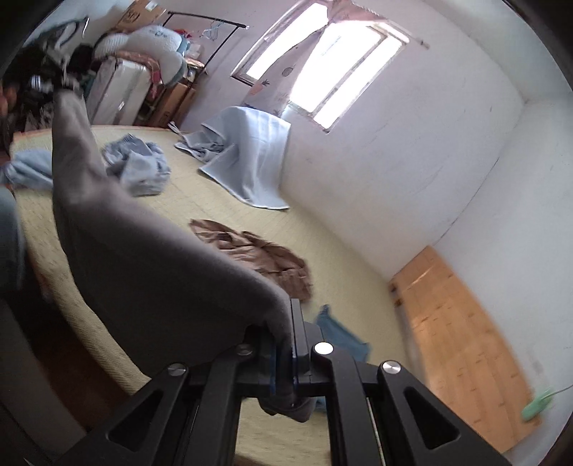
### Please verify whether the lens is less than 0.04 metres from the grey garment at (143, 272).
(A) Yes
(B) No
B

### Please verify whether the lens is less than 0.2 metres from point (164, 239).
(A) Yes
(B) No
A

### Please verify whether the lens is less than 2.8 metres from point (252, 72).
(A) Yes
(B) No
A

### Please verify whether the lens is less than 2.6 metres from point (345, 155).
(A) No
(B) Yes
B

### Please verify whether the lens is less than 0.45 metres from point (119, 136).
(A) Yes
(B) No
B

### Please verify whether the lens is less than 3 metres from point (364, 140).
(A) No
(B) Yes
B

